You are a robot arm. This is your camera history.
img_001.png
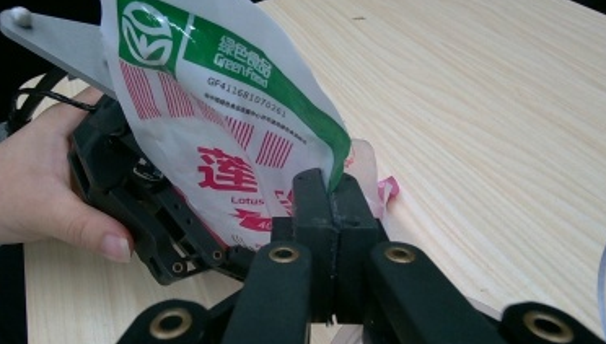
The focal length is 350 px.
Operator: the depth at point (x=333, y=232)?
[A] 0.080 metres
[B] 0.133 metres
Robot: [A] 0.080 metres
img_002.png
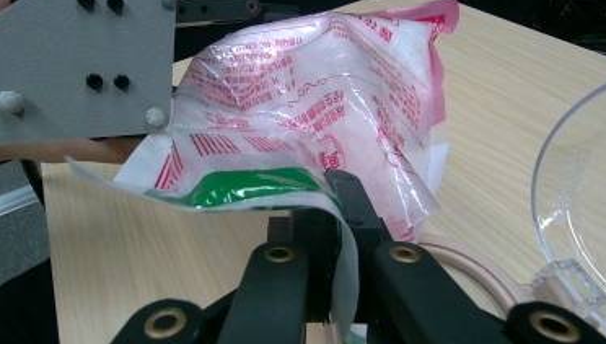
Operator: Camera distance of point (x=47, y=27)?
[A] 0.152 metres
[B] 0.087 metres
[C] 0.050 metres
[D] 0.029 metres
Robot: [B] 0.087 metres
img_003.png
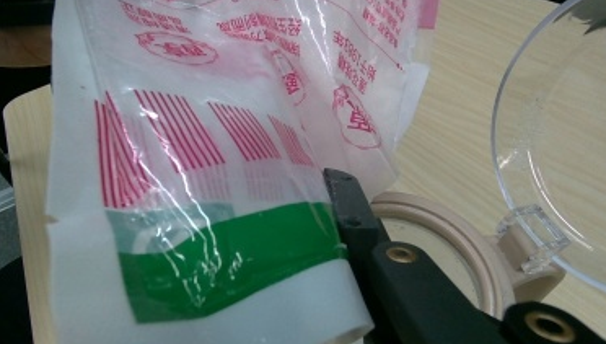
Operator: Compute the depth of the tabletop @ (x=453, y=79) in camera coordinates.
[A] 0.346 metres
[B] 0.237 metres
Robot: [A] 0.346 metres
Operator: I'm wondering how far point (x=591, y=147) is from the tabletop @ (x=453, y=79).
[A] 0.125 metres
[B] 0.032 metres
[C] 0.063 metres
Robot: [A] 0.125 metres
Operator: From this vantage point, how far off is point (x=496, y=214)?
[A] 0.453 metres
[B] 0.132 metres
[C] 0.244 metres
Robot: [C] 0.244 metres
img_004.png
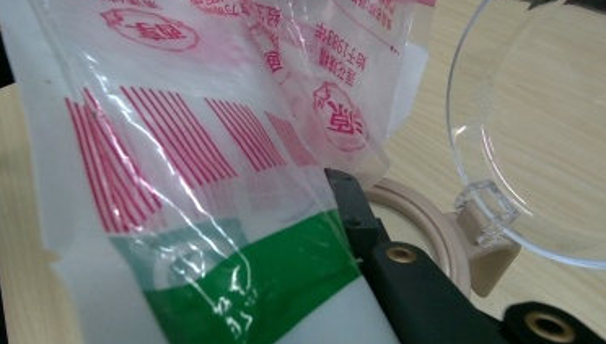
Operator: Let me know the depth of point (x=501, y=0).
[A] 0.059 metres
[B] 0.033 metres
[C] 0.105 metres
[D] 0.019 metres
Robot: [C] 0.105 metres
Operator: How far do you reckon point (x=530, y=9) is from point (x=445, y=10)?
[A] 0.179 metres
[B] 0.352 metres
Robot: [B] 0.352 metres
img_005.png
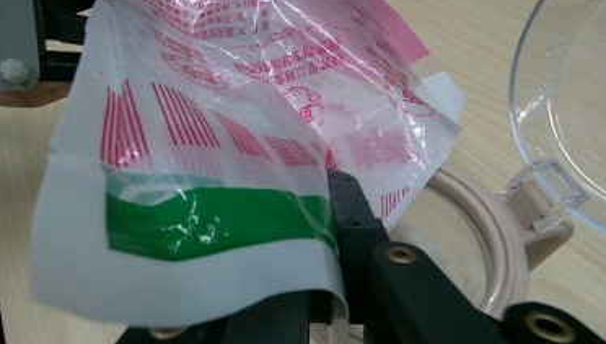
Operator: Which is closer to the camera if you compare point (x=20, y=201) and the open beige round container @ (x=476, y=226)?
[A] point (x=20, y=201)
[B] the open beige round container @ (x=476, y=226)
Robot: [B] the open beige round container @ (x=476, y=226)
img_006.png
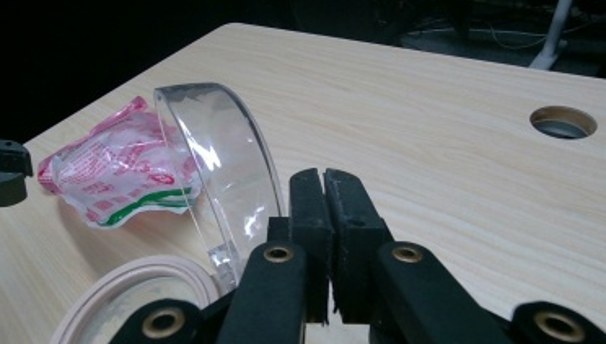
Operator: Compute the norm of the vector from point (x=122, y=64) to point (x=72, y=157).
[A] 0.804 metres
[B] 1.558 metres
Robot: [A] 0.804 metres
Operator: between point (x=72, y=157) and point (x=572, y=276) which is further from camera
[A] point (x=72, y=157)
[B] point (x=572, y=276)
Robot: [A] point (x=72, y=157)
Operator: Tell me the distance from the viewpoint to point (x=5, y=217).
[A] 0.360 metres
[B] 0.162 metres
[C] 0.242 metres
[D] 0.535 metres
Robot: [A] 0.360 metres
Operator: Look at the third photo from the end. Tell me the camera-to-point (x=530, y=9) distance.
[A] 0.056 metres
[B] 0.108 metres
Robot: [B] 0.108 metres
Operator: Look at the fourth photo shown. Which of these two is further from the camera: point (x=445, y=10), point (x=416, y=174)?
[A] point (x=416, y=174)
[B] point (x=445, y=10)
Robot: [B] point (x=445, y=10)
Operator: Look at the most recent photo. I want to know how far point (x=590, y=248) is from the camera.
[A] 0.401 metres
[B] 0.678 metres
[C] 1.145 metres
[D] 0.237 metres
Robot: [D] 0.237 metres
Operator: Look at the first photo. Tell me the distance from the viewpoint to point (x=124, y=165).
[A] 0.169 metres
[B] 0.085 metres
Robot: [A] 0.169 metres
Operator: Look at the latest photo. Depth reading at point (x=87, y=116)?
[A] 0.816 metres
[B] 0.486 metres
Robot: [B] 0.486 metres
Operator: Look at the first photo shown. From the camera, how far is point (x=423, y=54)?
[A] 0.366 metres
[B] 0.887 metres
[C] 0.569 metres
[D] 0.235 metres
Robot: [A] 0.366 metres
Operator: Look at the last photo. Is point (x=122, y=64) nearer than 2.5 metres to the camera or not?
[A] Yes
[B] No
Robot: [A] Yes
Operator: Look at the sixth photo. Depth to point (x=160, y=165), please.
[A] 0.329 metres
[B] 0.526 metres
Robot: [A] 0.329 metres
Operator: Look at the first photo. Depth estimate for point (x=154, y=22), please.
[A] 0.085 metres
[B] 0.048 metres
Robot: [A] 0.085 metres
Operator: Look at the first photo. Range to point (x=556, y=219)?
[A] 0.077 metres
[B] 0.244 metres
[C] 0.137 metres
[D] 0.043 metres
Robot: [B] 0.244 metres
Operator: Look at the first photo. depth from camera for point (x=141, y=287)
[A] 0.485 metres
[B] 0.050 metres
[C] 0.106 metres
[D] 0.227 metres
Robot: [D] 0.227 metres
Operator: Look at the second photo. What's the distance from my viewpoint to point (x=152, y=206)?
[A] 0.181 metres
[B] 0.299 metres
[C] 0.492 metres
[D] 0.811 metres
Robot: [B] 0.299 metres
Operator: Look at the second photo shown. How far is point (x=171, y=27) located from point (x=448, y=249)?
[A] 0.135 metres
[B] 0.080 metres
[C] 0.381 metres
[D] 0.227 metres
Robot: [A] 0.135 metres
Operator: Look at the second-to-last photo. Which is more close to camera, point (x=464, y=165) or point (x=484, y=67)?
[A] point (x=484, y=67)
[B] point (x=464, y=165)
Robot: [B] point (x=464, y=165)
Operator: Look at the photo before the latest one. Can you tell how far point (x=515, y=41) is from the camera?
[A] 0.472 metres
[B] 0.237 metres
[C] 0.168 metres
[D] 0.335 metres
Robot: [D] 0.335 metres
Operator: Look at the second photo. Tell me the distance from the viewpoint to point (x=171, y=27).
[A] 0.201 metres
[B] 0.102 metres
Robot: [B] 0.102 metres
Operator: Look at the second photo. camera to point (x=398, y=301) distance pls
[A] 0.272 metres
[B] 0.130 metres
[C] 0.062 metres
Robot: [C] 0.062 metres
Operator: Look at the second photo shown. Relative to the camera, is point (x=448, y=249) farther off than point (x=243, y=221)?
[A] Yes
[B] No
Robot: [B] No
